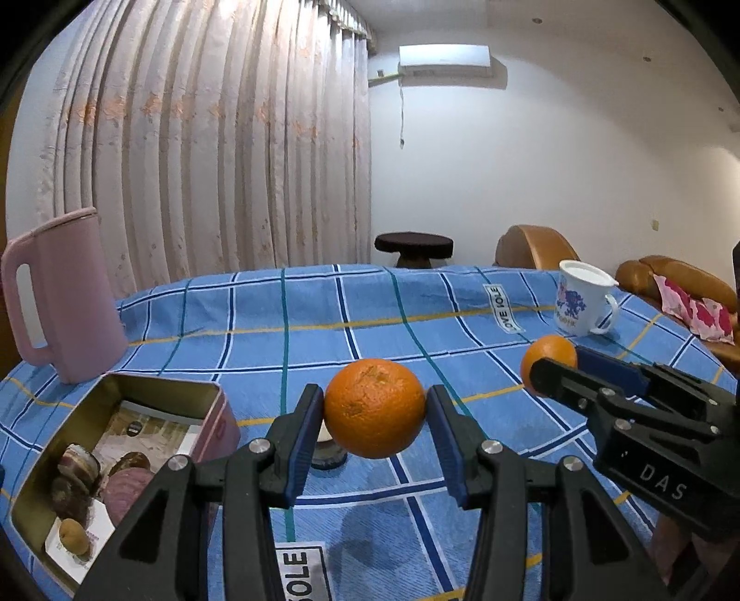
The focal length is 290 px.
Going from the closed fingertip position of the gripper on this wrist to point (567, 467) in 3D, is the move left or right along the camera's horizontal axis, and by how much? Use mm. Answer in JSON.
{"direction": "right", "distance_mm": 58}

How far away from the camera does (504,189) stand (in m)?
2.106

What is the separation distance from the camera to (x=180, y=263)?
950 mm

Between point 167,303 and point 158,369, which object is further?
point 167,303

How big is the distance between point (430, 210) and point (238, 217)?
1.759m

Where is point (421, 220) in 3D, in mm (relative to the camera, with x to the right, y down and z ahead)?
(443, -897, 2478)

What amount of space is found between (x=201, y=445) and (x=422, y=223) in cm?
259.3

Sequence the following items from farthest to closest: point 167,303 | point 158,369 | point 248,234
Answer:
point 248,234 > point 167,303 > point 158,369

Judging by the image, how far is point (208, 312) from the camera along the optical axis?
1.154 feet

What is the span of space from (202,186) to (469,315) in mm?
1172

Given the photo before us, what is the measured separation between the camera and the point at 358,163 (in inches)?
84.48

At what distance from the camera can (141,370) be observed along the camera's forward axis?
0.851 ft

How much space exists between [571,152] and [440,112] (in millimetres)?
1232

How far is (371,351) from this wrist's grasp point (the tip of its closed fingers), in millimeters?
193

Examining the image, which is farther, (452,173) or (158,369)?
(452,173)

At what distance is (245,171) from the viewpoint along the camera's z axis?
1.147 meters

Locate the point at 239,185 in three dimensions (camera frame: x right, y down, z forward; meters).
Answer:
(-0.638, -0.638, 1.150)

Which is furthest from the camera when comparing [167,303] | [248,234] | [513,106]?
[513,106]

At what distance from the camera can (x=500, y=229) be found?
227.0 centimetres

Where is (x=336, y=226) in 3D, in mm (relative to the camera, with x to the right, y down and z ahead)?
(-279, -697, 2070)

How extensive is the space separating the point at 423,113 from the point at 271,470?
2762 mm

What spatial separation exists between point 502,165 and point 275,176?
1876 mm

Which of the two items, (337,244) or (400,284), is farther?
(337,244)

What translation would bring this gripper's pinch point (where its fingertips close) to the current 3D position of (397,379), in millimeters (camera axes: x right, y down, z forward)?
(11, -9, -12)

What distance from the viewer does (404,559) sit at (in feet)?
0.380

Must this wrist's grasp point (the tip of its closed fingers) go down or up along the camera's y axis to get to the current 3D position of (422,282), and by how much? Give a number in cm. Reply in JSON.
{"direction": "up", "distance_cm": 8.6}

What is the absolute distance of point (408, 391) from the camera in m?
0.116
